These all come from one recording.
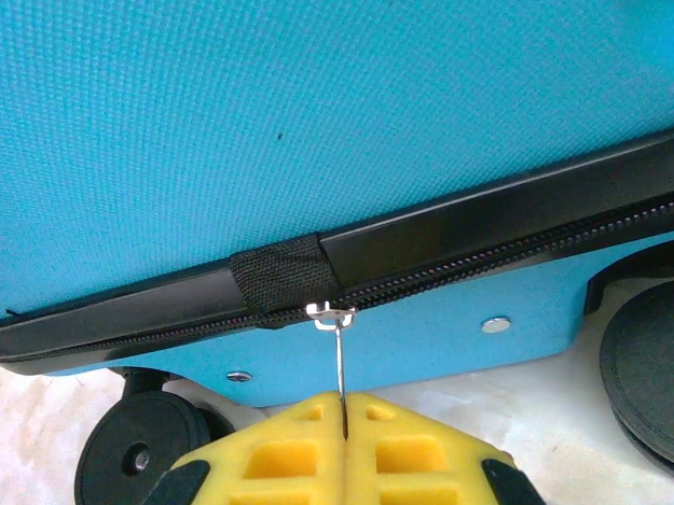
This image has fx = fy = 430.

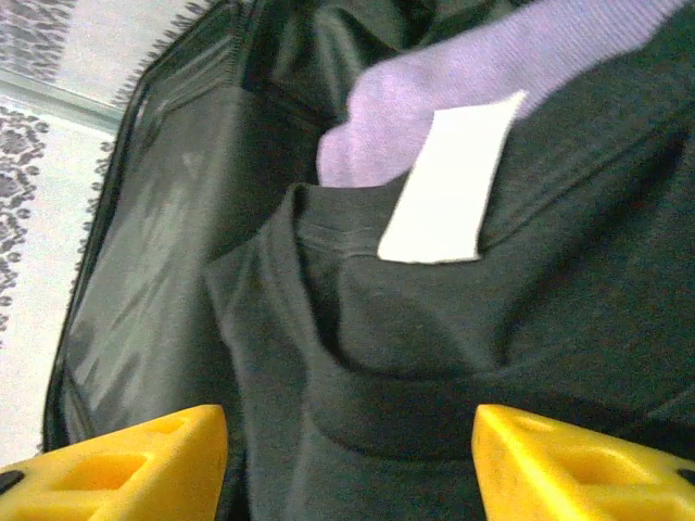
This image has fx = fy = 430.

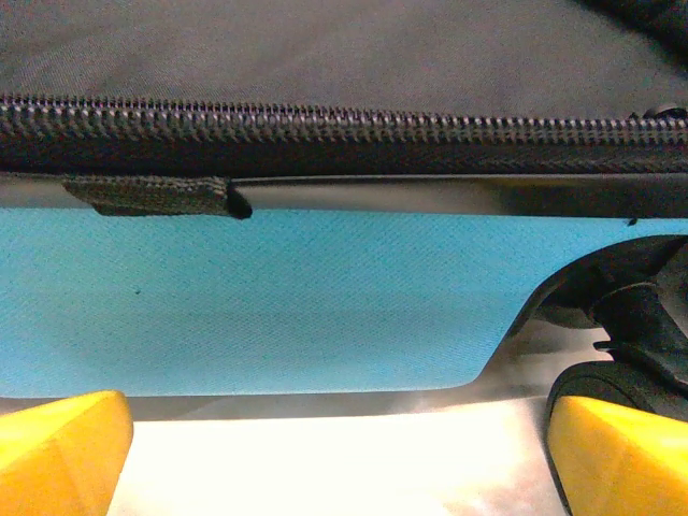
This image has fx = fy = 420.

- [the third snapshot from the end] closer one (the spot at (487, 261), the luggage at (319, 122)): luggage at (319, 122)
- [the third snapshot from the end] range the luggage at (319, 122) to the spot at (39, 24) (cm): 4.3
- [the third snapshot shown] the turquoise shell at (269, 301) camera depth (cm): 9.6
